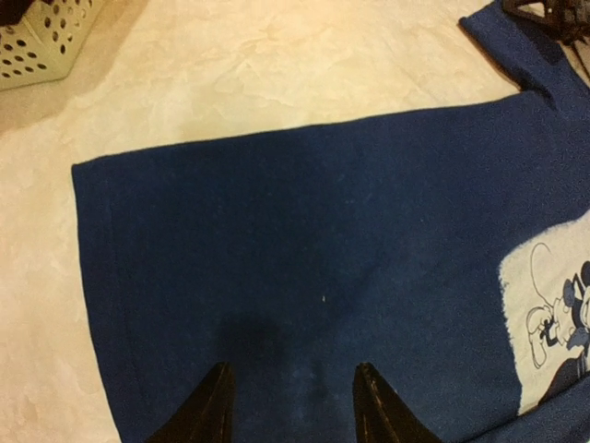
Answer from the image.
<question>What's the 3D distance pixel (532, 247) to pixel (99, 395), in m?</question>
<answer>approx. 0.317 meters</answer>
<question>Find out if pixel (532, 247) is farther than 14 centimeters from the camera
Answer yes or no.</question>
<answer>yes</answer>
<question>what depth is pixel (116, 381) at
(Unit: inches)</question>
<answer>approx. 5.8 inches</answer>
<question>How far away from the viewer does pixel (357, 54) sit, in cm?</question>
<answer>approx. 22.3 centimeters</answer>
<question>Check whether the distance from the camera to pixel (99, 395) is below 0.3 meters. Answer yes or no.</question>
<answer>yes</answer>
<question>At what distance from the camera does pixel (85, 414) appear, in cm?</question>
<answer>approx. 13.9 centimeters</answer>
